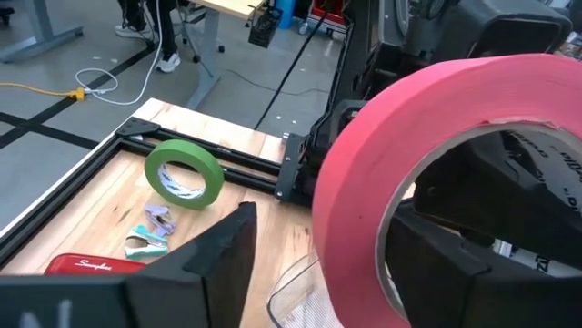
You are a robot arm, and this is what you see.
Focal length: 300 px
Measured from the fingertips in the gripper frame, the red roll located at (x=467, y=95) lies 4.0 centimeters right, 4.6 centimeters up and 1.1 centimeters back.
From the viewpoint of this photo, the red stapler located at (x=69, y=263) is 32.5 centimeters away.
The gripper's vertical error to the red stapler located at (x=69, y=263), expressed in its own frame, is 15.7 centimeters down.
